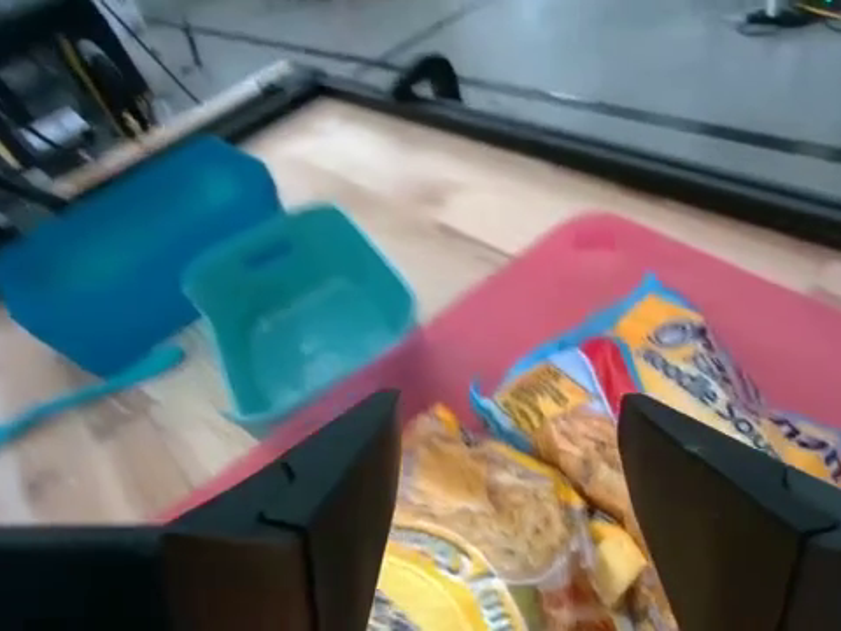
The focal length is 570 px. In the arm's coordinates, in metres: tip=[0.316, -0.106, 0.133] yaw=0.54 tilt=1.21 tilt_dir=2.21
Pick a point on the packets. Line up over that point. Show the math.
Packets: at (705, 389)
Going straight down, the gripper lands at: (576, 603)
Error right in the image ~ 0.058 m
Error up in the image ~ 0.069 m
Image right, in the arm's axes = (cos(yaw), sin(yaw)) = (cos(0.54), sin(0.54)) = (0.858, 0.514)
Image up, in the arm's axes = (-sin(yaw), cos(yaw)) = (-0.514, 0.858)
Move = error right * image right + error up * image up = 0.058 * (0.858, 0.514) + 0.069 * (-0.514, 0.858) = (0.014, 0.089) m
Target = tip + move = (0.316, -0.106) + (0.014, 0.089) = (0.330, -0.017) m
Length of the move = sqrt(0.014**2 + 0.089**2) = 0.090 m
Lined up before moving (within 0.02 m)? 0.090 >= 0.02, so no
